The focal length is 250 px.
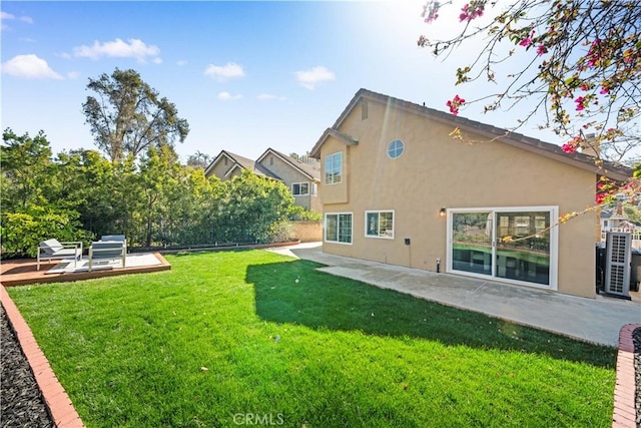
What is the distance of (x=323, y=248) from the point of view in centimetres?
1568

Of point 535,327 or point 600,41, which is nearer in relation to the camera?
point 600,41

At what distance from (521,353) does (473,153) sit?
22.7ft

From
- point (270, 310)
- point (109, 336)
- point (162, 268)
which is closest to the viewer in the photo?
point (109, 336)

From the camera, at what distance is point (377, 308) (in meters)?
6.02

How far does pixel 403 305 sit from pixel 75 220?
571 inches

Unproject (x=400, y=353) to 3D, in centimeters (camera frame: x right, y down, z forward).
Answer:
(126, 221, 402)

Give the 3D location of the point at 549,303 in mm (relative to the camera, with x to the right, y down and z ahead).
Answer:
(5894, 2296, 6535)

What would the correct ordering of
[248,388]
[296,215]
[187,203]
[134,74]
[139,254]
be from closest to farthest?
1. [248,388]
2. [139,254]
3. [187,203]
4. [296,215]
5. [134,74]

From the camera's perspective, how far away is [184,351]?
3.97 metres

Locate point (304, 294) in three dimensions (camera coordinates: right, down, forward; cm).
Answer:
(-43, 220, 696)

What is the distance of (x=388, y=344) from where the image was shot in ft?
14.1

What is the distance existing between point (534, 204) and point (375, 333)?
672cm

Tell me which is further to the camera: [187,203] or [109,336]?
[187,203]

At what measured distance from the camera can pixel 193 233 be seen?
51.5 ft

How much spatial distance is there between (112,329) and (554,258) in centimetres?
1110

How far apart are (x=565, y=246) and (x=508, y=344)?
194 inches

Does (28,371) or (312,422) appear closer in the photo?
(312,422)

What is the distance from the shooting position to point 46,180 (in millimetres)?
10891

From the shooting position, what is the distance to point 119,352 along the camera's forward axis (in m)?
3.91

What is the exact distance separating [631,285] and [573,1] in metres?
10.1

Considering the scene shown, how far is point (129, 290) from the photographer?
693cm

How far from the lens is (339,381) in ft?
10.8
